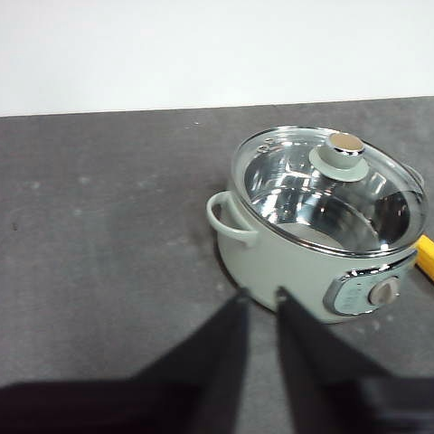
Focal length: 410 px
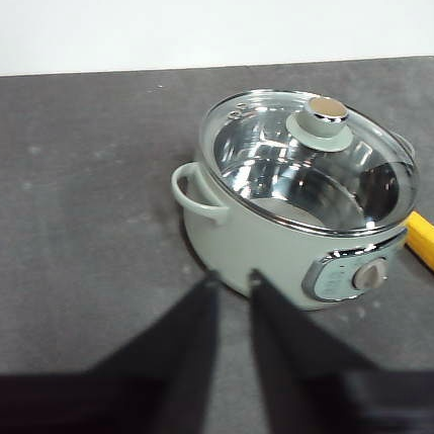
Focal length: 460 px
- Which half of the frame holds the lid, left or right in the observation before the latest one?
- right
